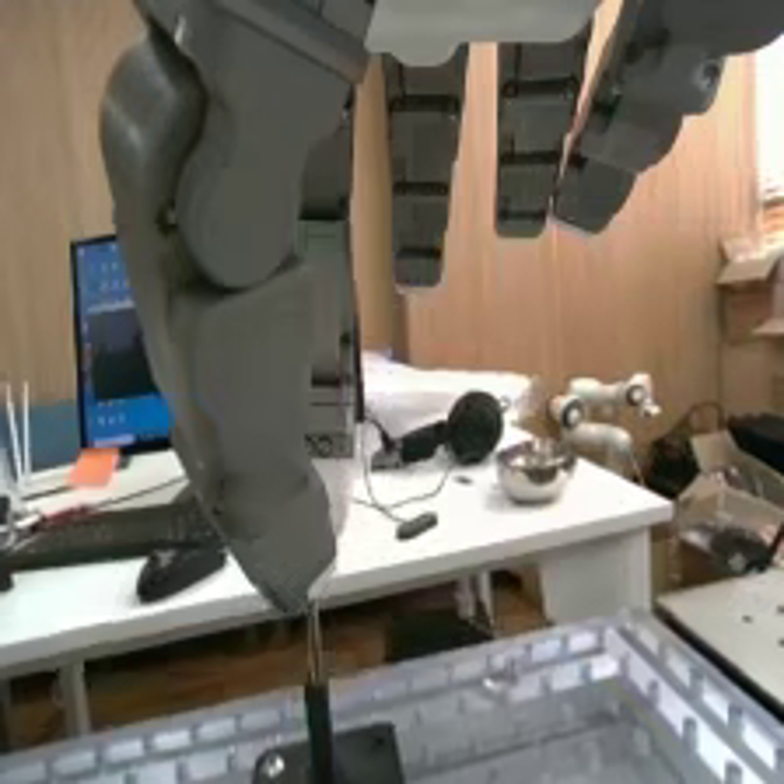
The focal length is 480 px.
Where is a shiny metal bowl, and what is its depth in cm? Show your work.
Position in the image: (537, 470)
Opposite edges: (498, 470), (572, 470)
Span in the image = 572 − 498 = 74 px
Real span ≈ 10.5 cm
Distance from the camera = focal length × real span / span in the image = 480 × 10.5 / 74 = 68.1 cm
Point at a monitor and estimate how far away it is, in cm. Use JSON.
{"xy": [120, 404], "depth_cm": 90.1}
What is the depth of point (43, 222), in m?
2.305
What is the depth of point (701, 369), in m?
2.826
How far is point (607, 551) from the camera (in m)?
0.635
